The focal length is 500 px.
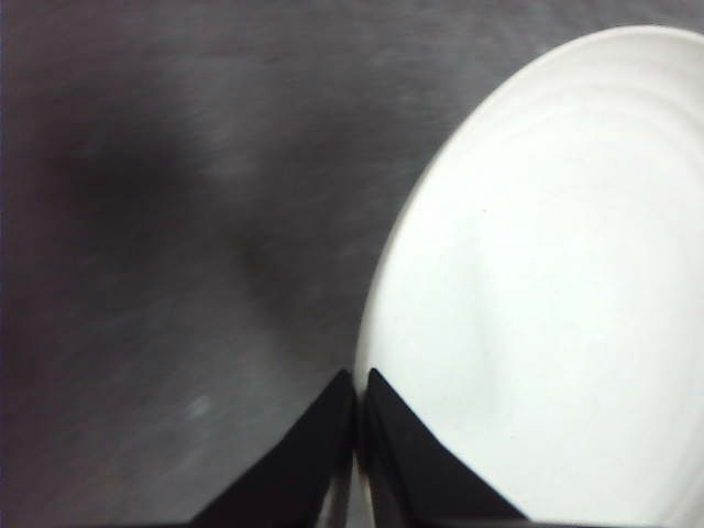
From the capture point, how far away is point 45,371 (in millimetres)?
247

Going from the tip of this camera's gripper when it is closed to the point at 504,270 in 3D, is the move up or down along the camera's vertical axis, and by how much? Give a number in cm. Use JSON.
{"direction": "up", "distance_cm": 2.8}

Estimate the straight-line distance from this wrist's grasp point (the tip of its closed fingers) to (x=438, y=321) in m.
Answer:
0.027

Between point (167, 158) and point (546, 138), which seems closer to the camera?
point (546, 138)

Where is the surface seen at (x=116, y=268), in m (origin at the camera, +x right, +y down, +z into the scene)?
(-0.133, 0.002, 0.272)

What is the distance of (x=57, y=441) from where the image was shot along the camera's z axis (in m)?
0.241

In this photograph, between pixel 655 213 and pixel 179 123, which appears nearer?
pixel 655 213

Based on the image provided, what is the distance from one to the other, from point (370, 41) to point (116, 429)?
1.055 feet

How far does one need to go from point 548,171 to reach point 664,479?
127mm

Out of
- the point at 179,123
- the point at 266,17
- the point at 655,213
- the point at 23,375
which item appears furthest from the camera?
the point at 266,17

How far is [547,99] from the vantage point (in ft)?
0.431

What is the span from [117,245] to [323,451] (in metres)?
0.233

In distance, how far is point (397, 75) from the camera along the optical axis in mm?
396

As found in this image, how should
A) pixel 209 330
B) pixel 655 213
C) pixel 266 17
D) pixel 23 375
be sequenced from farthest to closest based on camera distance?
pixel 266 17 > pixel 209 330 > pixel 23 375 > pixel 655 213

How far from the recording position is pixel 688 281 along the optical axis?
175 millimetres

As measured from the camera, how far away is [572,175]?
0.476 ft

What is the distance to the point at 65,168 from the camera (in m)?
0.276

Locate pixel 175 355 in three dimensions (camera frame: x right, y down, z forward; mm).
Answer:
(-101, 50, 273)

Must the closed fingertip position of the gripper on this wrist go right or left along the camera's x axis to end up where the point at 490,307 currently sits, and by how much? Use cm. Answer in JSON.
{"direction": "right", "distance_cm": 3.6}

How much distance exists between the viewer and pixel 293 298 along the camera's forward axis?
30.9 centimetres

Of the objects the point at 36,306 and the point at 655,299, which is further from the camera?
the point at 36,306

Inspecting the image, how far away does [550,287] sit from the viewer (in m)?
0.149

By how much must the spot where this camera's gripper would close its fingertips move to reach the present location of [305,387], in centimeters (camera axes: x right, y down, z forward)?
(-3.4, 4.4, 17.5)

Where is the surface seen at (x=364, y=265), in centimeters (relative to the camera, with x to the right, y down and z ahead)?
(0.3, 0.1, 33.7)

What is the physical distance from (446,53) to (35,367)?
0.372 meters

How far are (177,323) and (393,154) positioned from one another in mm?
195

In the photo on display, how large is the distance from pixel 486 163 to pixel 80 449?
234mm
